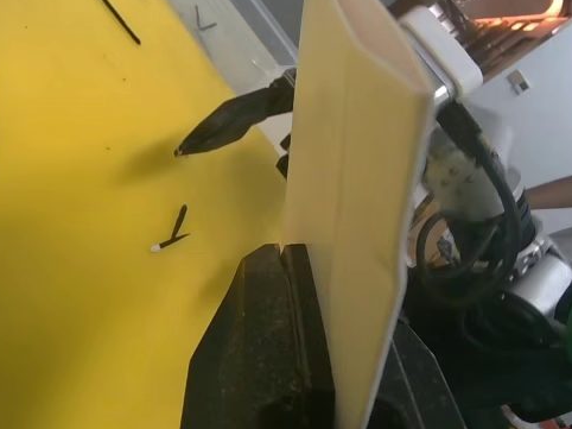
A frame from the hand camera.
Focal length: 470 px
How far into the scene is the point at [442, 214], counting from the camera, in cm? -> About 36 cm
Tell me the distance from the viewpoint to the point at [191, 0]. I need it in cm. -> About 52 cm
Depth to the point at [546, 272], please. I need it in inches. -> About 15 in
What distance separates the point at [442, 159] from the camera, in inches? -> About 13 in
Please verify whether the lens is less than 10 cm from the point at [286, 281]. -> Yep
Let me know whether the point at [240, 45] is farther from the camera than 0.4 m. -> Yep
